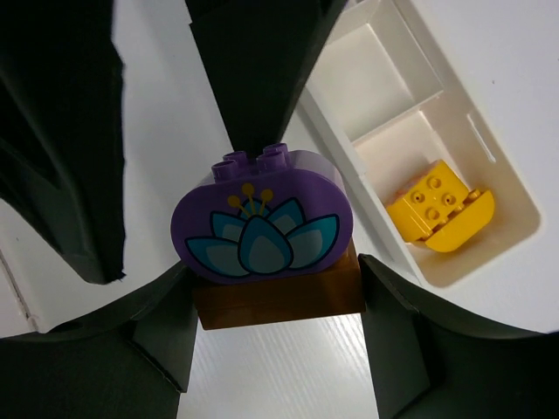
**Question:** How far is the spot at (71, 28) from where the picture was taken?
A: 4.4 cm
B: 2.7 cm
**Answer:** A

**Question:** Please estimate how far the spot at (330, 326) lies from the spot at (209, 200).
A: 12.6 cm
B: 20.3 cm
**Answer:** B

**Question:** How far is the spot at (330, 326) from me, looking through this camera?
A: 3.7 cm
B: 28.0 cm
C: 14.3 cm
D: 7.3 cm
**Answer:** B

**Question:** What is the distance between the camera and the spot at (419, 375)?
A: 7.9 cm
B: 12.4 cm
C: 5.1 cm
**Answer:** A

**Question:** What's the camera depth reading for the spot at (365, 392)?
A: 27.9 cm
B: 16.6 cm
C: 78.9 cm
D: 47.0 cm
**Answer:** A

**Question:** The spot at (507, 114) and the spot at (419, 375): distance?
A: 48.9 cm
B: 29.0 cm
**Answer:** B

